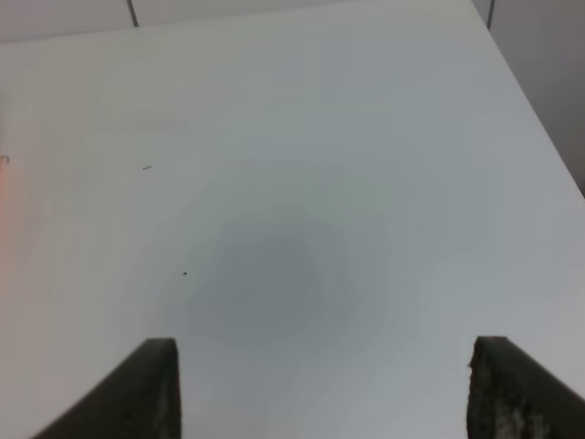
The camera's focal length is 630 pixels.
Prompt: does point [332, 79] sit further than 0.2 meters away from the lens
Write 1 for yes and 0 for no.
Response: 1

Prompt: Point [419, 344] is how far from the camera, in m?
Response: 0.405

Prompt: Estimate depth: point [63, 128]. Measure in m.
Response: 0.588

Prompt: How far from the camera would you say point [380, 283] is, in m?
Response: 0.440

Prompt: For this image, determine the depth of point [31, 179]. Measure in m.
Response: 0.545

